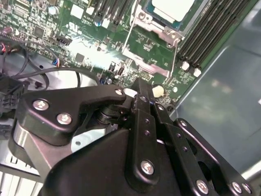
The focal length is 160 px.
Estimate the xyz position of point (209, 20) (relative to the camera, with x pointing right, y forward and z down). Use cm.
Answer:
(10.0, 20.3, -9.8)

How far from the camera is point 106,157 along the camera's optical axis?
68mm

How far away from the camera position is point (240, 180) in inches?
3.52

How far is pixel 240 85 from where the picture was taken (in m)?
0.17

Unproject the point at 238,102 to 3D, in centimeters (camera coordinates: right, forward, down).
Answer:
(11.0, 16.4, 0.5)

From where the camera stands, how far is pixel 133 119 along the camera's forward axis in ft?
0.32

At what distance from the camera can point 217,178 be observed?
9.1 cm

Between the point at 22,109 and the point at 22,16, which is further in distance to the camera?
the point at 22,16

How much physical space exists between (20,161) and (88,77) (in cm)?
14.6

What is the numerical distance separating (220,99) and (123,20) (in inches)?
5.97

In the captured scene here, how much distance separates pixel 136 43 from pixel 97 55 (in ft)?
0.18

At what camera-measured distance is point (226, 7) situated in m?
0.20

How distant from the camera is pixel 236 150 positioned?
0.14 metres

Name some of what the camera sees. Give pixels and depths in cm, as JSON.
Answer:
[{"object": "square metal-framed socket", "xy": [143, 18], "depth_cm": 19.6}, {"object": "cpu", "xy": [170, 8], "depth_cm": 18.9}, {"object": "green motherboard", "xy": [52, 24], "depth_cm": 20.5}]

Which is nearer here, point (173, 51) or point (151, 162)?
point (151, 162)

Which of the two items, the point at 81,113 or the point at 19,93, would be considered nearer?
the point at 81,113

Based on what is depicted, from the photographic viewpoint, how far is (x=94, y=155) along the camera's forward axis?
2.62 inches

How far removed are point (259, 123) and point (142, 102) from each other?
103 millimetres
